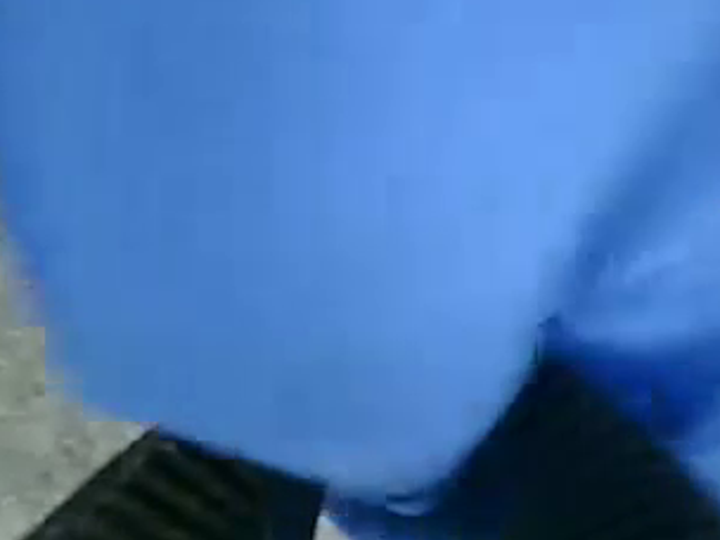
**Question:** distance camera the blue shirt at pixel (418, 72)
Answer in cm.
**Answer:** 10

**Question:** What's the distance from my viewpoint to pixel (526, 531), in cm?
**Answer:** 10

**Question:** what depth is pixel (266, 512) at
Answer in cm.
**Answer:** 10

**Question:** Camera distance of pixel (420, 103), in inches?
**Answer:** 4

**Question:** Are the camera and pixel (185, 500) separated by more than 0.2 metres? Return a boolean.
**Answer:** False

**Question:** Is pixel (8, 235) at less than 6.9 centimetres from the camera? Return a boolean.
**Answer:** False

